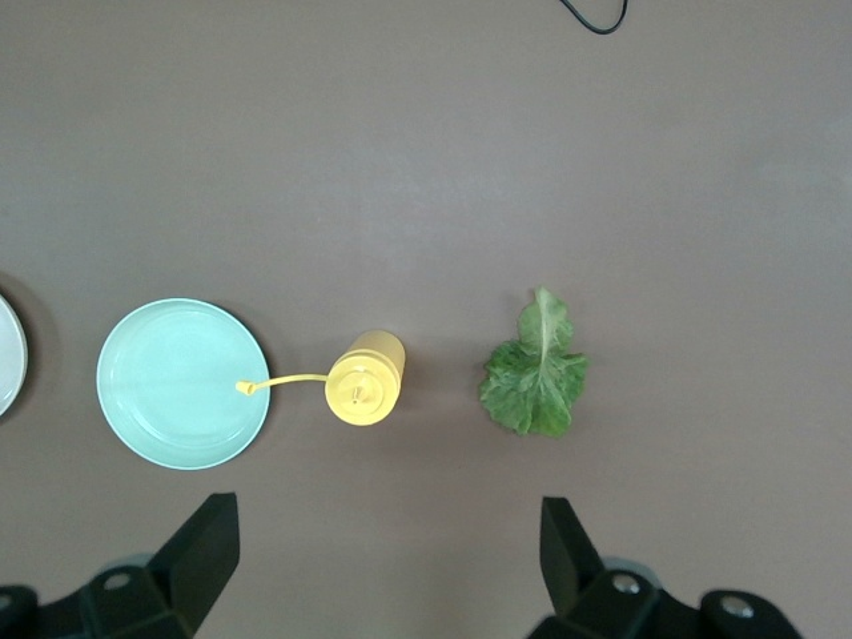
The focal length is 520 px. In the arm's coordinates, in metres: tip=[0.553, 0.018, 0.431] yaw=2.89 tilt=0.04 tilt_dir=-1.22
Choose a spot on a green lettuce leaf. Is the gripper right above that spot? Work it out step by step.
Green lettuce leaf: at (530, 386)
Going straight down, the gripper lands at: (424, 341)
Gap right in the image ≈ 0.120 m
Gap up in the image ≈ -0.052 m
Image right, in the arm's axes = (cos(yaw), sin(yaw)) = (cos(2.89), sin(2.89)) = (-0.969, 0.249)
Image up, in the arm's axes = (-sin(yaw), cos(yaw)) = (-0.249, -0.969)
Move = gap right × image right + gap up × image up = 0.120 × (-0.969, 0.249) + (-0.052) × (-0.249, -0.969) = (-0.103, 0.080) m
New position = tip + move = (0.553, 0.018) + (-0.103, 0.080) = (0.450, 0.098) m
Length of the move = √((-0.103)² + 0.080²) = 0.130 m
Lined up (within 0.02 m)? 0.130 ≥ 0.02, so no
